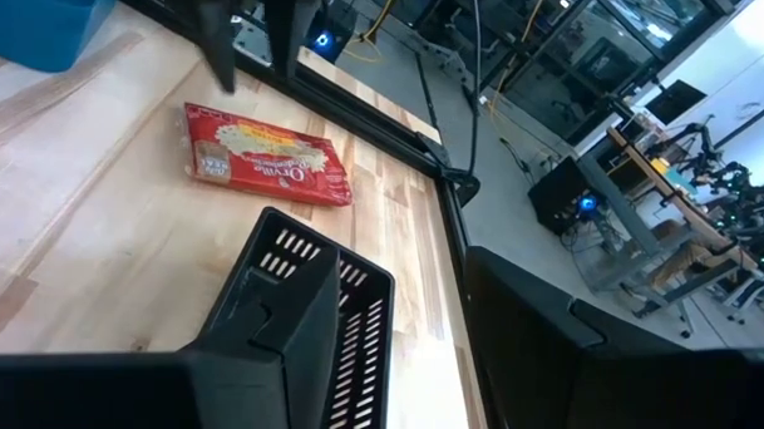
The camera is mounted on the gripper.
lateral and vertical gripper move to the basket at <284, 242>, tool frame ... left 7.6 cm, then down 7.7 cm
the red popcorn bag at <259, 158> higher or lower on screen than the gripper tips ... higher
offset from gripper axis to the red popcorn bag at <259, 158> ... left 11.9 cm, then down 4.1 cm
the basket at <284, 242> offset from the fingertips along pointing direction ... 17.4 cm
